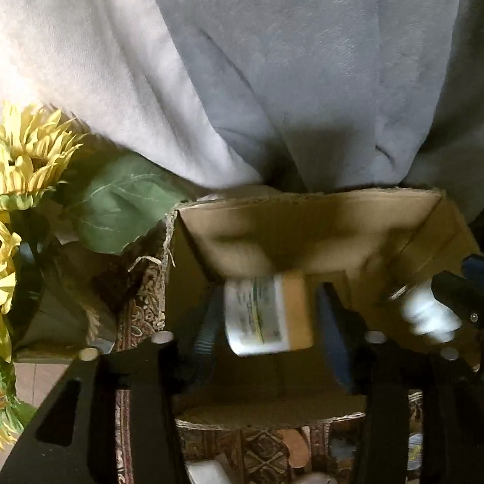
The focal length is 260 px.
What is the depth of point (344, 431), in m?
0.199
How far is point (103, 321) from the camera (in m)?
0.229
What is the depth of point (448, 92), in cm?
14.6
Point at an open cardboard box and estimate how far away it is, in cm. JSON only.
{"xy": [314, 224], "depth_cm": 21.0}
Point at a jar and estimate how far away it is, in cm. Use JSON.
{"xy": [270, 314], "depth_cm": 9.5}
